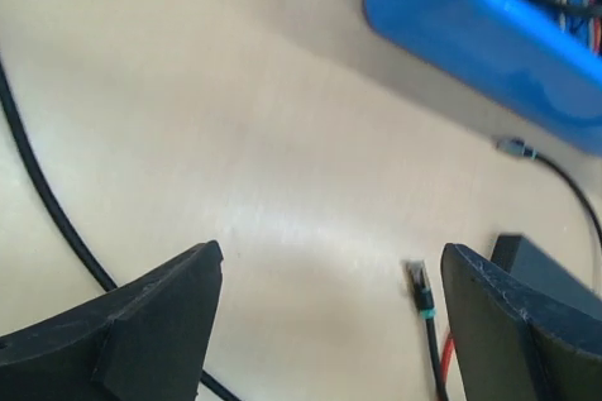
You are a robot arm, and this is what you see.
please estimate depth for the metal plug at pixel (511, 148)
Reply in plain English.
Along the camera's viewing axis, the metal plug at pixel (511, 148) is 418mm out.
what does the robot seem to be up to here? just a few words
probably handling or sorting cables
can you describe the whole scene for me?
a dark two-fingered gripper hovers over a pale, slightly shiny tabletop. there are a few black cables lying around, a bit of red cable, a dark boxy item on the right and a blue container in the top right corner. the middle of the table is mostly empty.
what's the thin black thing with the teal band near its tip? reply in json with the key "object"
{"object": "cable with a metal connector"}
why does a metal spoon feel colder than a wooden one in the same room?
metal conducts heat away from your hand faster than wood does.
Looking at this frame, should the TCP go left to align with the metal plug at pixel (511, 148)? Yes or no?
No
